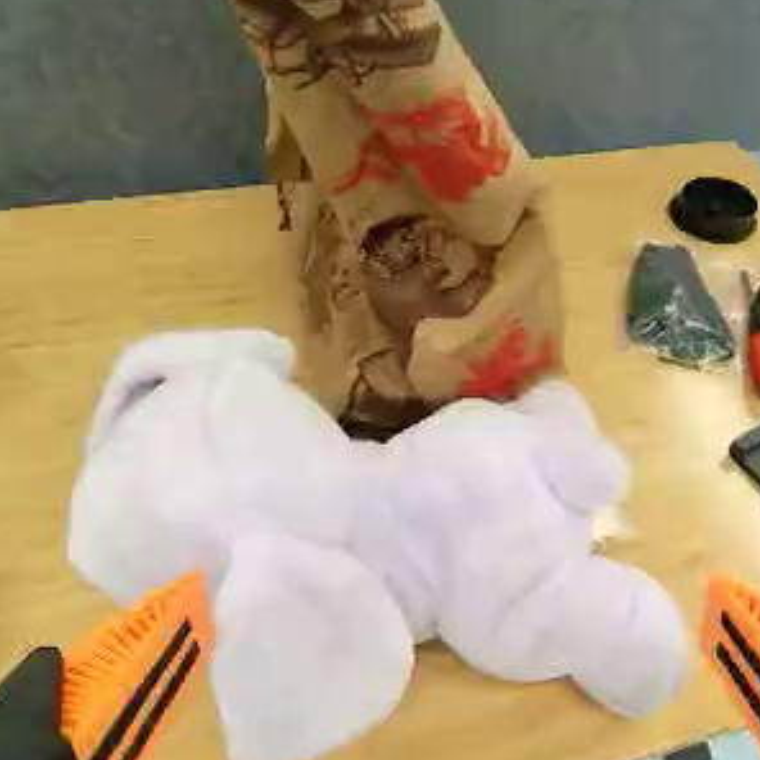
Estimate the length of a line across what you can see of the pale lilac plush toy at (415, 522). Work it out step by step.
Actual span ≈ 24.8 cm
Edges: (86, 575), (623, 489)
Span in the image = √((623 - 86)² + (575 - 489)²) = 544 px
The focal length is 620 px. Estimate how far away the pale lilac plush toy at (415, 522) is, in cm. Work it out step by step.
Depth = focal length × actual span / span in the image = 620 × 24.8 / 544 = 28.3 cm
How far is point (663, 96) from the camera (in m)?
0.72
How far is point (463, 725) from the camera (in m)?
0.34
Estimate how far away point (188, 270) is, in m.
0.56
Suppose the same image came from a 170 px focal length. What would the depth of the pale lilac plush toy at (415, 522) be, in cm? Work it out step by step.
Depth = focal length × actual span / span in the image = 170 × 24.8 / 544 = 7.8 cm
